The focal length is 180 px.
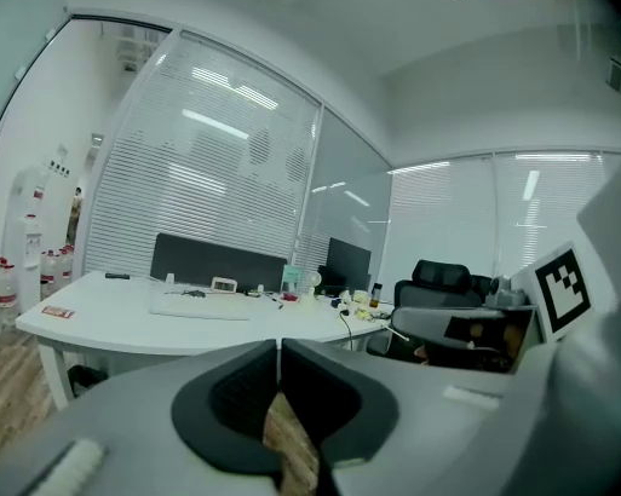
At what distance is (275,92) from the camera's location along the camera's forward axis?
44.60 inches

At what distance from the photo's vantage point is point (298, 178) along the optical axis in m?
1.319

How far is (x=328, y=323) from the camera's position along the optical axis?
2.789ft

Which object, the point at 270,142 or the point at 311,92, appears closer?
the point at 270,142

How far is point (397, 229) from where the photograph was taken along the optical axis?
215.5cm

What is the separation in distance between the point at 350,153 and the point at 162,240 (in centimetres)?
173.1

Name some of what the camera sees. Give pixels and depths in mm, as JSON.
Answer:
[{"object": "keyboard", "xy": [199, 305], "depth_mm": 580}]

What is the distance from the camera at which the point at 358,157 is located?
178.2 cm

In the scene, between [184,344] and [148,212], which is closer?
[184,344]

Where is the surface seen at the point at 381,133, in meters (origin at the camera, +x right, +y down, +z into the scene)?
(0.939, -1.444, 2.086)

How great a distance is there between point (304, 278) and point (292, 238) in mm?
325

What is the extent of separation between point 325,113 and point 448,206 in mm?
1630

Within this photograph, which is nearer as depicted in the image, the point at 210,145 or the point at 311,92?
the point at 210,145

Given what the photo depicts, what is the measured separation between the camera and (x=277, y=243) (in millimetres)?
1234

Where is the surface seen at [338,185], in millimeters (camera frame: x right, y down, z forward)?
(254, -553, 1589)

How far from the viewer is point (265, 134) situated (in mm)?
1116

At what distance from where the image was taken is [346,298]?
148.1 centimetres

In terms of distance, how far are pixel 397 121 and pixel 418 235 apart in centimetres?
171.6
